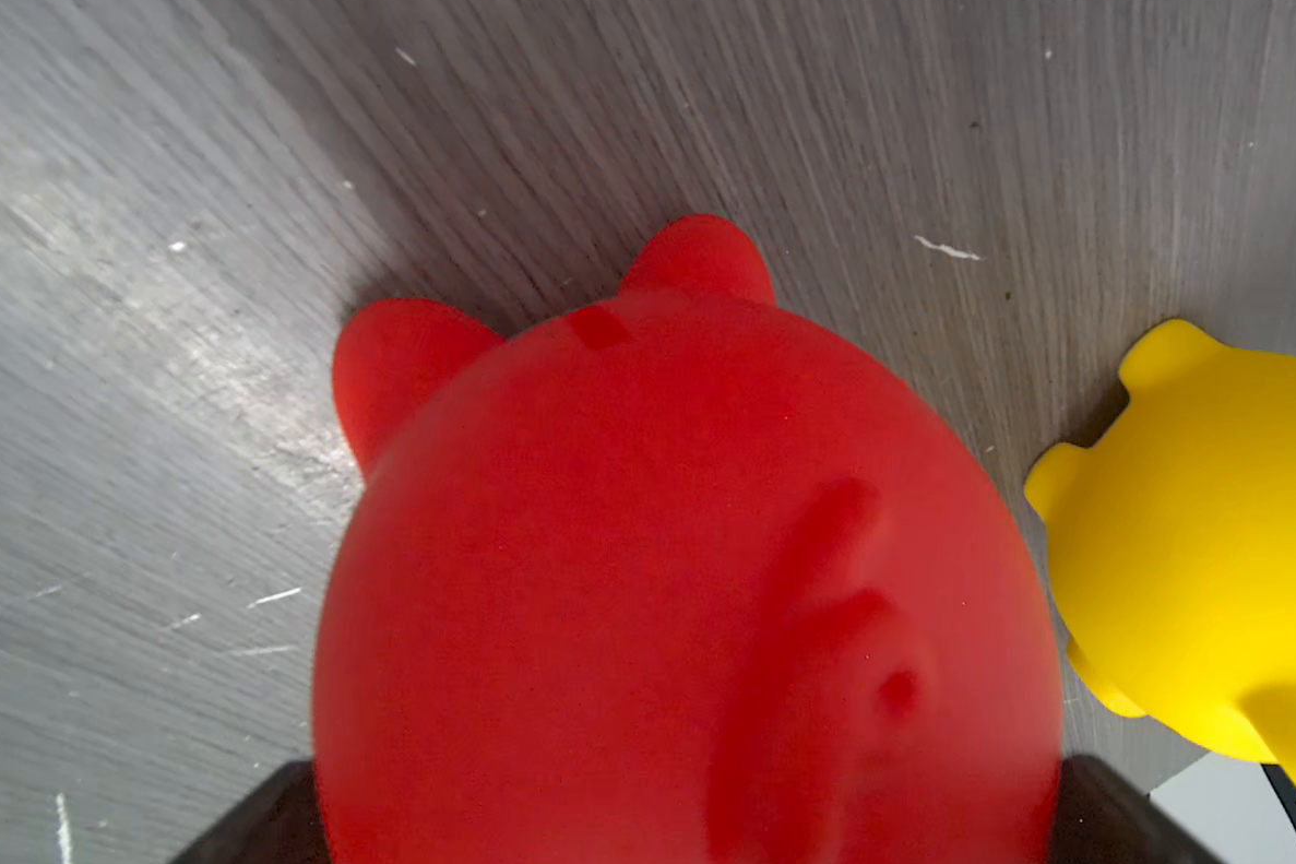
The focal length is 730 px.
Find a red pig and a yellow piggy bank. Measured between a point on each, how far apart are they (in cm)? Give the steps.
Red pig: pixel (689, 705), depth ≈ 6.9 cm
Yellow piggy bank: pixel (1285, 532), depth ≈ 18.4 cm
Offset in the image plane ≈ 15.2 cm
Depth offset = 18.4 - 6.9 = 11.5 cm
Total distance = sqrt(offset in the image plane^2 + depth offset^2) = sqrt(15.2^2 + 11.5^2) = 19.1 cm
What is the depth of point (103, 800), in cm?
17.5
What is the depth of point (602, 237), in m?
0.140
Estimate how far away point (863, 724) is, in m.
0.071
